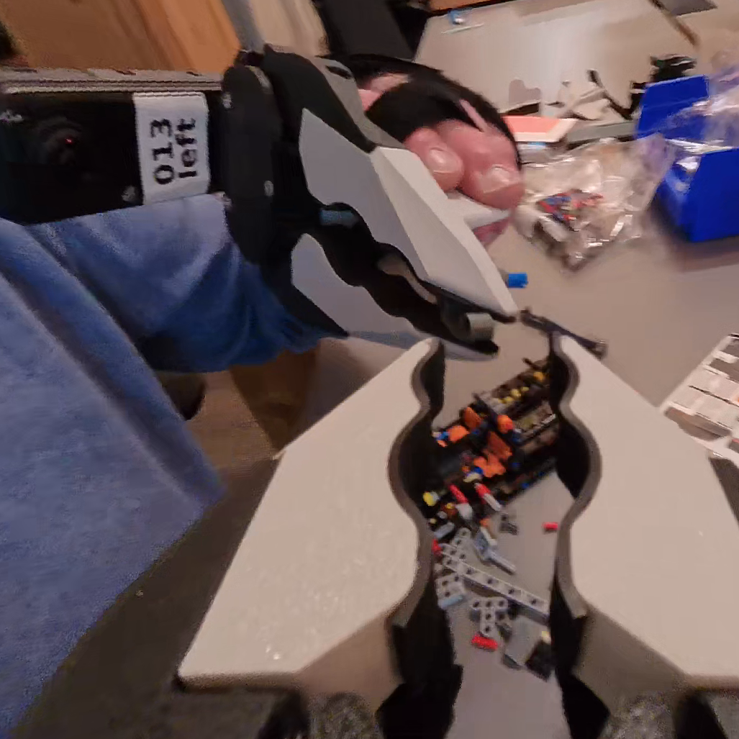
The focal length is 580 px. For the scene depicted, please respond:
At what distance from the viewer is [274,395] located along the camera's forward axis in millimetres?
1049

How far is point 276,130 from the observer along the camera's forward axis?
0.712 ft

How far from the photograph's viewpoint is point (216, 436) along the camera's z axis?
1.808 meters

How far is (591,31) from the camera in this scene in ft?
4.187

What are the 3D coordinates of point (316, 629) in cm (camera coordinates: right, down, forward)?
(-0.5, 3.0, 6.9)

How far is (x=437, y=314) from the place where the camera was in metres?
0.178

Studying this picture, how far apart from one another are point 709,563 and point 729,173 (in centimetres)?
57.2

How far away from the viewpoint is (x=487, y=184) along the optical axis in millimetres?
202

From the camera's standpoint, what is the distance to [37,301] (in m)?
0.387

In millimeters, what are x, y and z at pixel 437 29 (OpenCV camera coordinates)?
(210, -923, 1621)

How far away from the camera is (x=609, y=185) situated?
0.652m

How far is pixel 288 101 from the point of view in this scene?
0.213 m

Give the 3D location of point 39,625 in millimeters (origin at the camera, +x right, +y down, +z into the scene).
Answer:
(-152, 126, 319)
